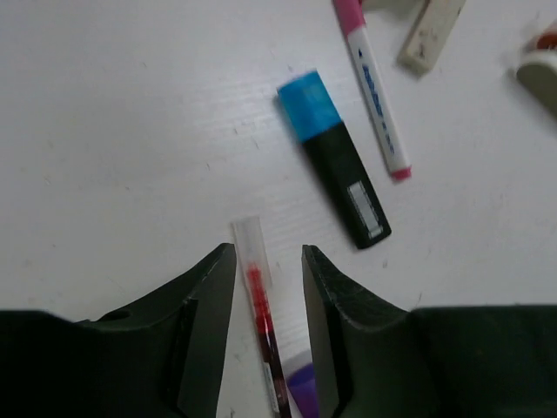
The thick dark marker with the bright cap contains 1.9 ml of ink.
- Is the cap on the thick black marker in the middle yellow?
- No, its cap is blue.
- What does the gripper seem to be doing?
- It seems to be about to pick up a pen from the surface.
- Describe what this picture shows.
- Two dark gripper fingers reach over a pale surface with several pens and markers scattered on it, along with a purple object and some partly visible items near the top right.
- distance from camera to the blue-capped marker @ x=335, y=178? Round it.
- I'd say 19 cm.
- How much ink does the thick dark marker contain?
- 1.9 ml
